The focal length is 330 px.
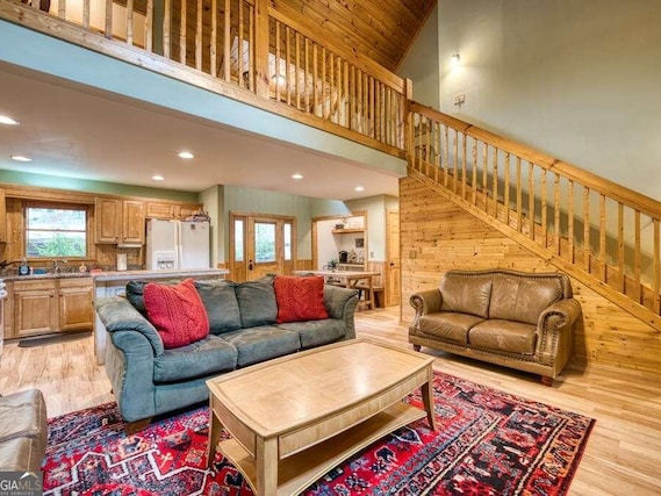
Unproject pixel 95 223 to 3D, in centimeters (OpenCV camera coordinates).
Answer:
(-377, -39, 539)

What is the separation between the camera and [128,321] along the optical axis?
214 centimetres

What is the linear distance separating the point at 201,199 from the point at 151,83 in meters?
4.47

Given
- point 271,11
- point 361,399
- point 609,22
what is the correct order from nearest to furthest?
point 361,399
point 271,11
point 609,22

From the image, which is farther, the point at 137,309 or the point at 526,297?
the point at 526,297

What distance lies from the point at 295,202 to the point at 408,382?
6.45m

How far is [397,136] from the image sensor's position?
4.81 metres

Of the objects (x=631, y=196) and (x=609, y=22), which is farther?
(x=609, y=22)

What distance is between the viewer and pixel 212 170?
4.83 meters

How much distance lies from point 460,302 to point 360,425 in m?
2.24

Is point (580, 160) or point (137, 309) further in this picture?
point (580, 160)

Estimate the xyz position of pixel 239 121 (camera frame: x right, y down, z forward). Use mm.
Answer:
(-802, -1128, 2943)

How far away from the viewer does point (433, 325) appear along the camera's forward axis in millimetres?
3392

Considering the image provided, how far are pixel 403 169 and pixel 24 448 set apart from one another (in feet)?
15.0

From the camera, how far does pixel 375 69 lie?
434cm

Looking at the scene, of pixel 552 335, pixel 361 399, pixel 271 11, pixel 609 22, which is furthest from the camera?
pixel 609 22

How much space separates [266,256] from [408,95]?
4.41 meters

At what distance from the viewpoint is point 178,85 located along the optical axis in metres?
2.59

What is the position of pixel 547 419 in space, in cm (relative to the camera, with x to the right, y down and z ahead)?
(147, 116, 216)

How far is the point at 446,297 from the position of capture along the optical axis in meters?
3.82

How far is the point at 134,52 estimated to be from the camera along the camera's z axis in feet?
7.74

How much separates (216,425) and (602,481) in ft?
6.54

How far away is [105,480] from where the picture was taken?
5.56 feet
